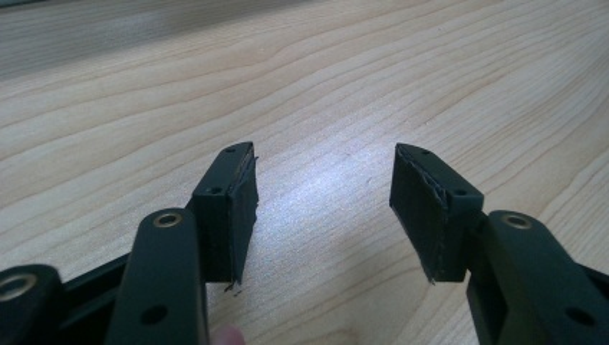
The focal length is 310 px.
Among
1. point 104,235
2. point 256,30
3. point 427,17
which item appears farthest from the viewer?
point 427,17

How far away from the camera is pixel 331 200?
5.03 inches

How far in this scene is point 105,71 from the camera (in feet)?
0.45

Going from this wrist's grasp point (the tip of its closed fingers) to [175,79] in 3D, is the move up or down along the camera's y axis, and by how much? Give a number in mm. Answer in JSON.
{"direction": "up", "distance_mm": 38}

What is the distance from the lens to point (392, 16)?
0.652 feet

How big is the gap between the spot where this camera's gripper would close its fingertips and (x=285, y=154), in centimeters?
3.0

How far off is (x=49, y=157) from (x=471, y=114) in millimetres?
195

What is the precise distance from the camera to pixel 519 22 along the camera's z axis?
226 millimetres

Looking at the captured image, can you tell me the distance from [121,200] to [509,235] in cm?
11.9

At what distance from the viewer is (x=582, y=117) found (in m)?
0.18

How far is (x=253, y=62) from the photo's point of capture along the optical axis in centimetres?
15.6

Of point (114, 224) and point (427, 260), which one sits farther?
point (114, 224)

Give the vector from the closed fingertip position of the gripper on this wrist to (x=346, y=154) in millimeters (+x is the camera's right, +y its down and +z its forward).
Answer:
(14, -3, 33)

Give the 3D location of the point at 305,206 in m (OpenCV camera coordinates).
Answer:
(0.000, 0.013, 0.125)

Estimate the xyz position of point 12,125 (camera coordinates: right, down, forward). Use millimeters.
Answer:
(-111, -18, 117)

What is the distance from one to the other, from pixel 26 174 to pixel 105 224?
3.5cm

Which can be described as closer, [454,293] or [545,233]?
[545,233]

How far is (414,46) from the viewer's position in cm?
18.8

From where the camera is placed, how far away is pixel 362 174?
137 millimetres

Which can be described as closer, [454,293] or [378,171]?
[454,293]

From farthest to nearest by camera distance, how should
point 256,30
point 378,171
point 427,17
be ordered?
point 427,17, point 256,30, point 378,171

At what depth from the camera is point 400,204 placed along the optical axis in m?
0.10

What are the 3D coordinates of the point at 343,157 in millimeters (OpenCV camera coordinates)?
(18, -7, 139)

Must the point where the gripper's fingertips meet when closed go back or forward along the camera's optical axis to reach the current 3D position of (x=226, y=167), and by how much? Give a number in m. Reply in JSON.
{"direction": "back", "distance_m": 0.022}

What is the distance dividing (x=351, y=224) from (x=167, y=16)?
140 mm

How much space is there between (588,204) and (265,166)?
159 millimetres

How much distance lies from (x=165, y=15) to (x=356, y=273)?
0.16 m
